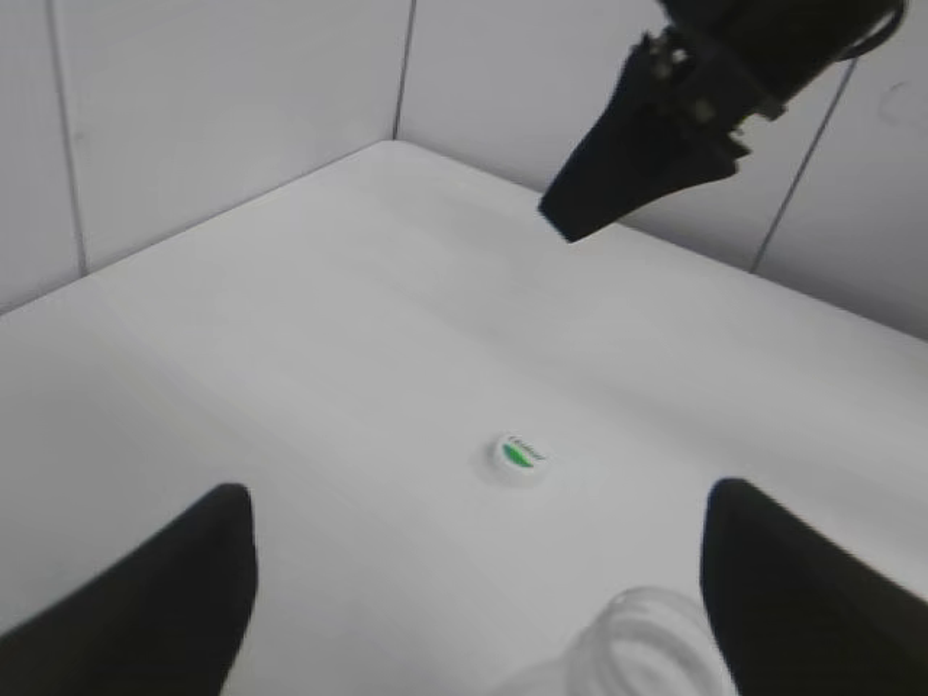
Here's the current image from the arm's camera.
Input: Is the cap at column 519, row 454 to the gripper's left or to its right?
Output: right
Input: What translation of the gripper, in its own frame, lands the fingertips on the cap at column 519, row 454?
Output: right: 2.9 cm; down: 14.9 cm; forward: 26.9 cm
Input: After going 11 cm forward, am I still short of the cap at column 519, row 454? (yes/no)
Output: yes
